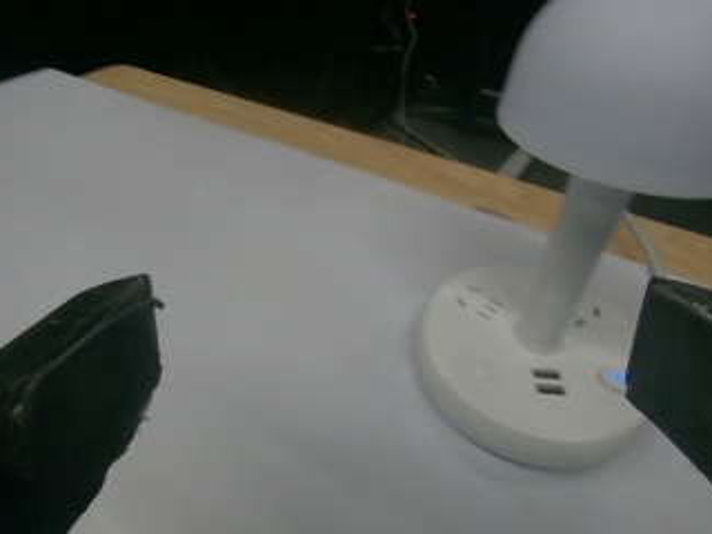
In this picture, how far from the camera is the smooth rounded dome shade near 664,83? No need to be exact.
I'd estimate 14 centimetres.
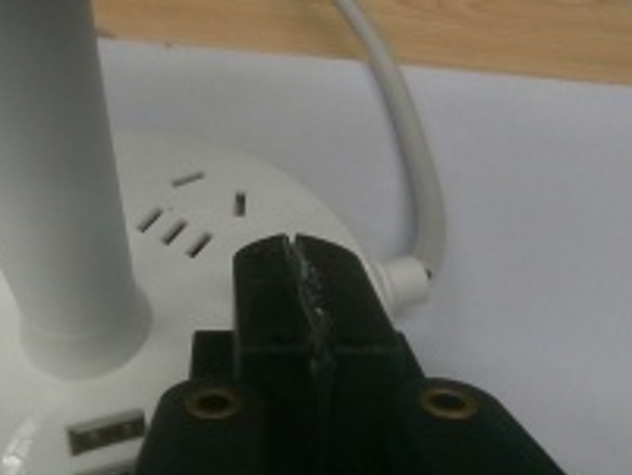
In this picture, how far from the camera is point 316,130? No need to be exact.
I'd estimate 22 centimetres.
